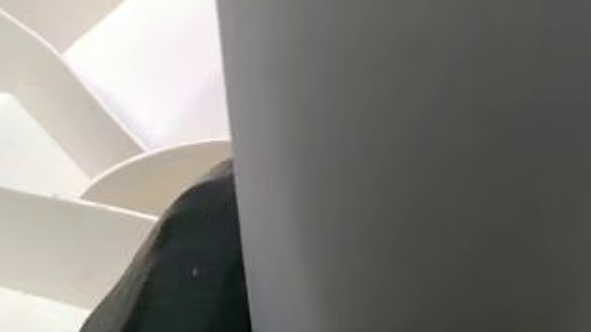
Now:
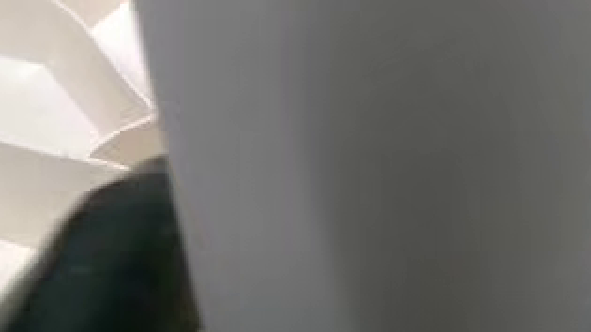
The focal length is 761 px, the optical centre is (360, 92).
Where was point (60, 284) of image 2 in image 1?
on the gripper
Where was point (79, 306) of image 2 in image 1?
on the gripper
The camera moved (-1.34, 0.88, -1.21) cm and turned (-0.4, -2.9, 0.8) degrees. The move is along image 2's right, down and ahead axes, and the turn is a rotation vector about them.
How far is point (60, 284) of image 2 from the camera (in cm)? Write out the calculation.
Same point in image 1: it moves with the camera, so can't triangulate
Estimated depth ≈ 6.2 cm
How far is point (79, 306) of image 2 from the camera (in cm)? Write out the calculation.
Same point in image 1: it moves with the camera, so can't triangulate
Estimated depth ≈ 6.0 cm
